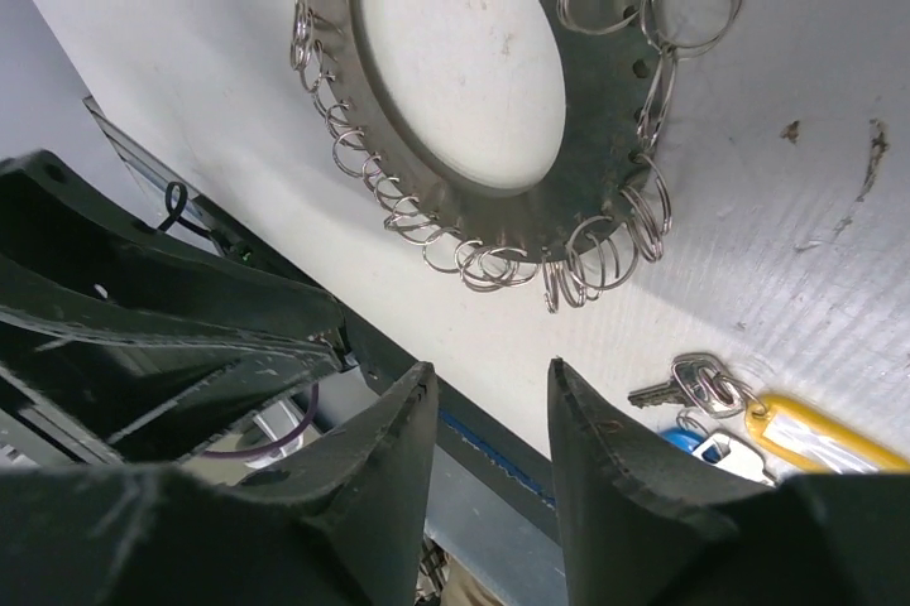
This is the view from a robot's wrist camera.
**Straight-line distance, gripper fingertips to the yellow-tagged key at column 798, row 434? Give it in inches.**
3.9 in

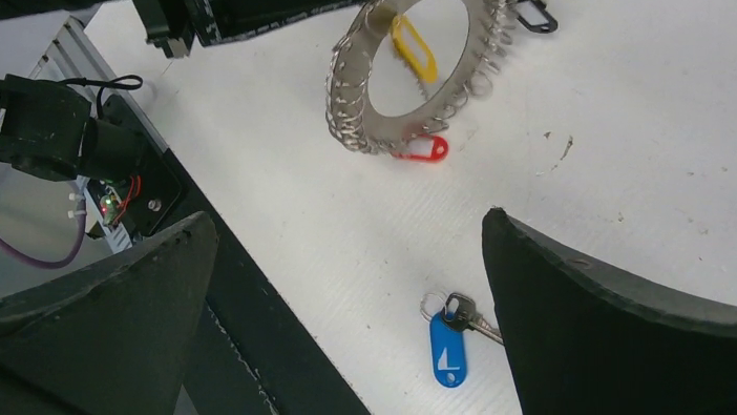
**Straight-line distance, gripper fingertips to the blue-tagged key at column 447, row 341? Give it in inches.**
8.0 in

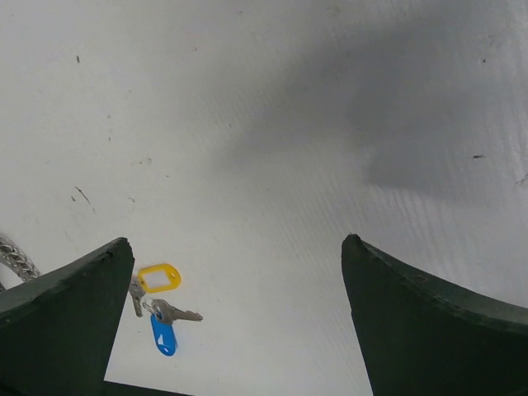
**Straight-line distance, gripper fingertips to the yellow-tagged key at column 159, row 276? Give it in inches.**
6.0 in

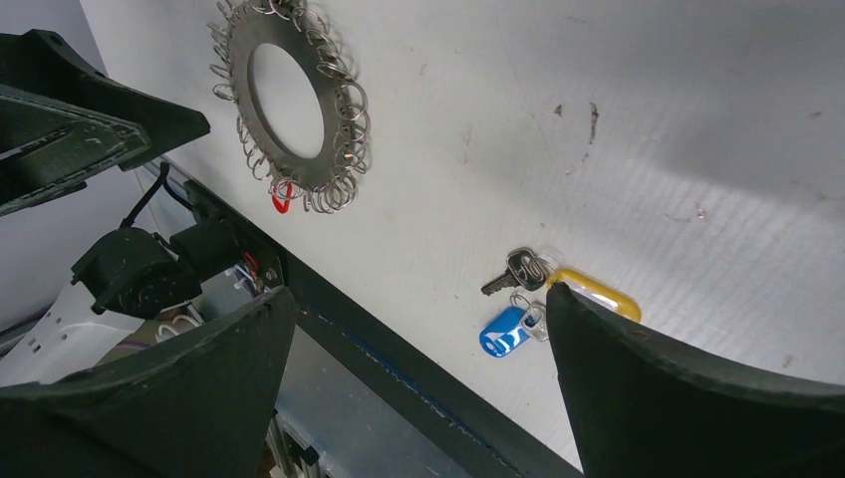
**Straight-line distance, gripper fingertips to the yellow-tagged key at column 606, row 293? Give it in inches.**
4.5 in

